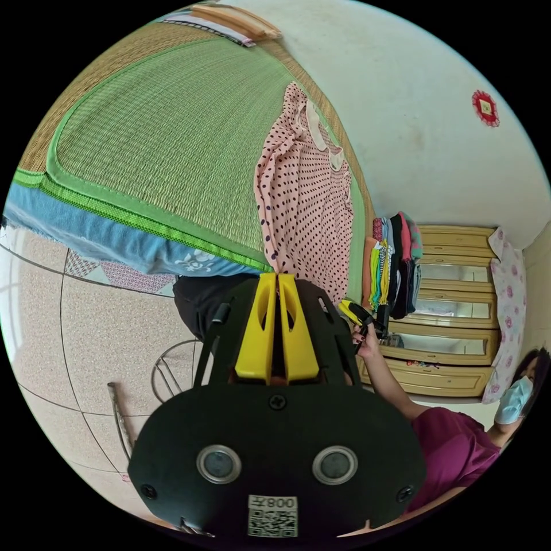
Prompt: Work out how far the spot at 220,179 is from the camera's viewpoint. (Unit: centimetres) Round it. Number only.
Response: 19

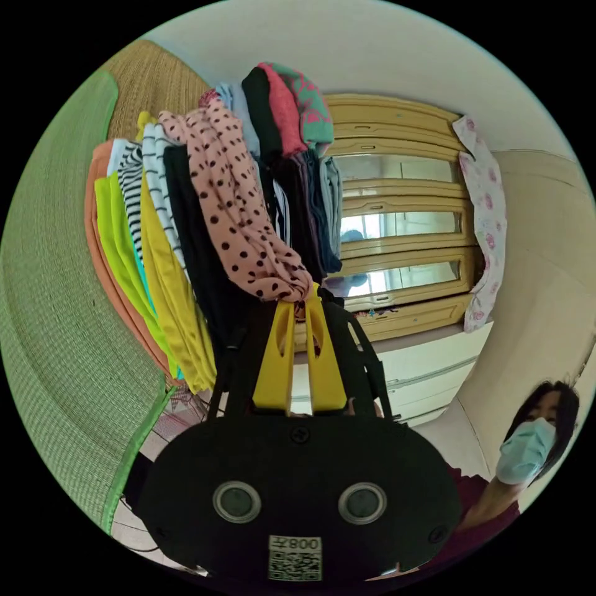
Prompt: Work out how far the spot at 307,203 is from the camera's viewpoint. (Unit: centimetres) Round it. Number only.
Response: 47

